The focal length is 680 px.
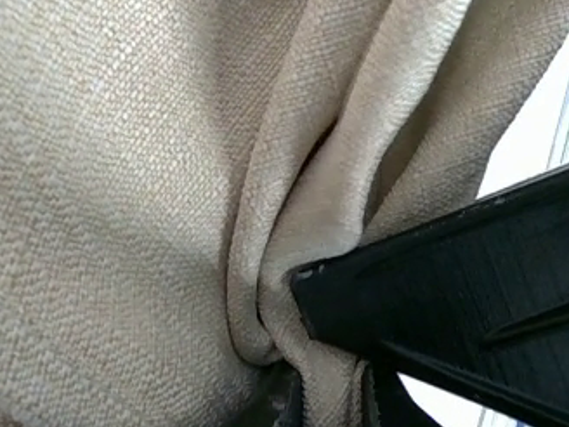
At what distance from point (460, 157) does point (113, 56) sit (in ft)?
0.206

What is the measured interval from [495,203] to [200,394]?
2.39 inches

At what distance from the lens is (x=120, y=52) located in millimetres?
98

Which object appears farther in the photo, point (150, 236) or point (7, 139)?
point (150, 236)

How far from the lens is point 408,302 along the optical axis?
0.391ft

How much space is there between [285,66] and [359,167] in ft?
0.071

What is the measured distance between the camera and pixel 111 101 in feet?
0.319

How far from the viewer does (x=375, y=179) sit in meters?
0.129

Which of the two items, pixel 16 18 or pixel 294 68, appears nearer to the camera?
pixel 16 18

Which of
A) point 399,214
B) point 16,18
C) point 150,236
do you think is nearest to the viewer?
point 16,18

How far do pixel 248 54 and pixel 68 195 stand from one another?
0.140 ft

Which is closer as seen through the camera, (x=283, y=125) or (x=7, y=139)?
(x=7, y=139)

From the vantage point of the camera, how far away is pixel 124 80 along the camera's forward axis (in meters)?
0.099

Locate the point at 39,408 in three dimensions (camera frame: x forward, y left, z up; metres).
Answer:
(0.091, 0.033, -0.026)

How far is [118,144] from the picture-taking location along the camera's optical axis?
0.099 m

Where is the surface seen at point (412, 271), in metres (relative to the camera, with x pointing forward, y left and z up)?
(0.118, -0.023, -0.010)

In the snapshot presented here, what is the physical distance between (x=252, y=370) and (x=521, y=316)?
0.053m

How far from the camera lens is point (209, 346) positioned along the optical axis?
0.121m

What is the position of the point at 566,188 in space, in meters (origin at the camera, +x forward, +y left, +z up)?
(0.108, -0.046, 0.004)

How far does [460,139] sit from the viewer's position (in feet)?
0.405

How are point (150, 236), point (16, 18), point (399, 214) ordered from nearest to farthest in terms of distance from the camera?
1. point (16, 18)
2. point (150, 236)
3. point (399, 214)

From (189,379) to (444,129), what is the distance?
6.4cm

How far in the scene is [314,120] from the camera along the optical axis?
121 mm
